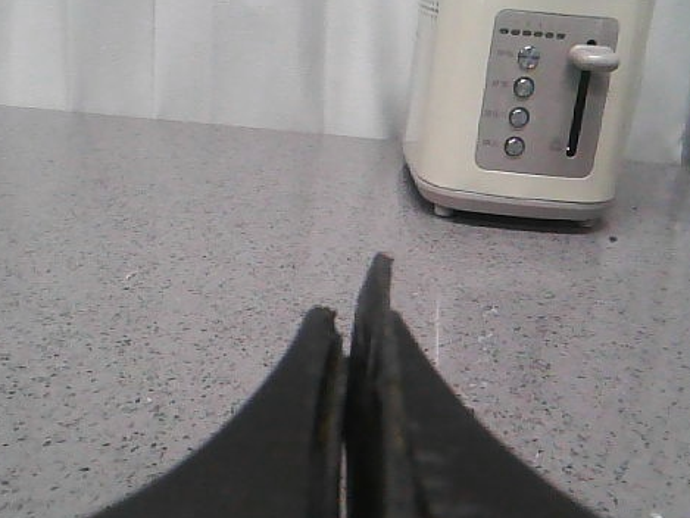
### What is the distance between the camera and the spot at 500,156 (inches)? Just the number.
20

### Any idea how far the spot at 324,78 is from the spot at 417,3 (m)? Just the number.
0.12

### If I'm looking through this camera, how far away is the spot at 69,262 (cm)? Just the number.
42

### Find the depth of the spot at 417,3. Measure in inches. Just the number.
28

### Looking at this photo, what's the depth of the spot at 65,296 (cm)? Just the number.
38

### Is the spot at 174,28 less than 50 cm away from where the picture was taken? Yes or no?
no

